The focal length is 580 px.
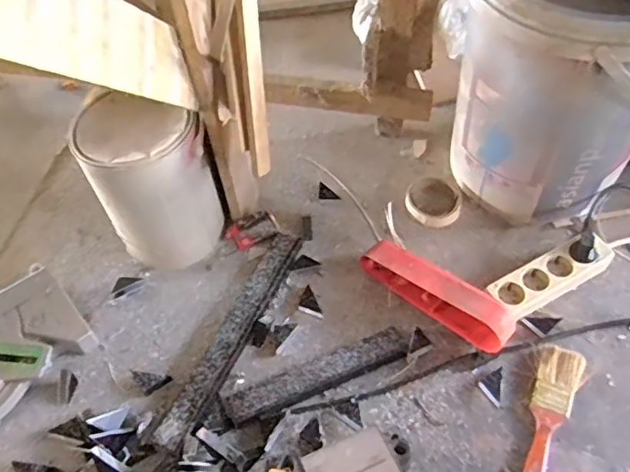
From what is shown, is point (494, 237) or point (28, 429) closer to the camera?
point (28, 429)

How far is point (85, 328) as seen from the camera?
0.85 metres

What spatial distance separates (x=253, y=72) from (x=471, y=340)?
1.500 feet

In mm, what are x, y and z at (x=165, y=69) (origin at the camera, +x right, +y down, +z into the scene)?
(-170, -187, 667)

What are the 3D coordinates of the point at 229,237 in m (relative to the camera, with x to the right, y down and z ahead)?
(-0.138, 0.003, 0.931)

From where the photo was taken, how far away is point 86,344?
0.83 metres

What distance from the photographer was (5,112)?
1134 mm

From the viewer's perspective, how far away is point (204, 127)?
78.1cm

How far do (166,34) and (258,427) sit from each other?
49.4 centimetres

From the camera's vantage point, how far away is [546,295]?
0.82 metres

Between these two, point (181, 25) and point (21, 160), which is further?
point (21, 160)

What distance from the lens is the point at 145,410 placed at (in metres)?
0.77

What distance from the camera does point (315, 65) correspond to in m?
1.24

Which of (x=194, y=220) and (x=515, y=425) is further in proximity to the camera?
(x=194, y=220)

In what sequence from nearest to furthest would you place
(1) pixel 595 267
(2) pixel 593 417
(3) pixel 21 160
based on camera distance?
1. (2) pixel 593 417
2. (1) pixel 595 267
3. (3) pixel 21 160

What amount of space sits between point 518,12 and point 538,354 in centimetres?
42.9

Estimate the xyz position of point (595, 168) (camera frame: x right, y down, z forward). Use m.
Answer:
(0.392, -0.093, 0.828)

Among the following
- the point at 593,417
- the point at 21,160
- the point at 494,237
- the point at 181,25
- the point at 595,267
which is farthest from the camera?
the point at 21,160

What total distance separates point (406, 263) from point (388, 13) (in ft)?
1.23

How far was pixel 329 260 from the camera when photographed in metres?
0.90

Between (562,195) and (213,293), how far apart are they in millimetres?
543

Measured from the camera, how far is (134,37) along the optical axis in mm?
608

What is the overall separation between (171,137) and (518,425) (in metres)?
0.58
